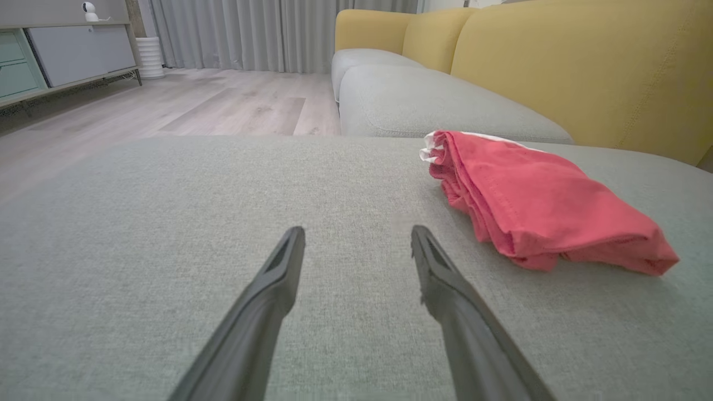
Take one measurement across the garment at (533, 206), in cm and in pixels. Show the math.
Real span ≈ 19.7 cm
Edge pixels: (427, 140), (638, 272)
Span in the image = √((638 - 427)² + (272 - 140)²) = 249 px
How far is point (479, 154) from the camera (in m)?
0.228
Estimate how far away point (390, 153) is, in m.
0.356
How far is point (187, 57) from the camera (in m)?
3.130
